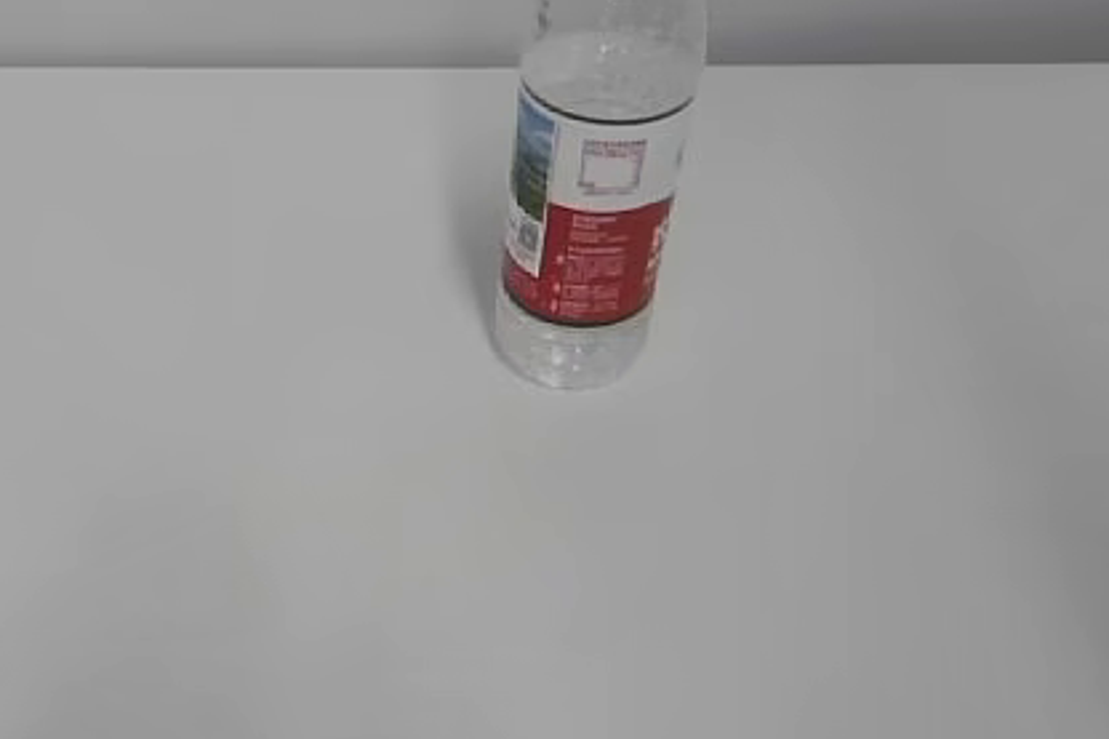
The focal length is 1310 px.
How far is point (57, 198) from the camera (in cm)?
58.9
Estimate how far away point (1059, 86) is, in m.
0.668
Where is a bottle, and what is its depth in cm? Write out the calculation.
Location: (611, 65)
Endpoints: (518, 141), (681, 165)
Span in the image = √((681 - 518)² + (165 - 141)²) = 165 px
Actual span ≈ 5.5 cm
Distance = focal length × actual span / span in the image = 1310 × 5.5 / 165 = 43.7 cm
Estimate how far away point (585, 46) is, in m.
0.410
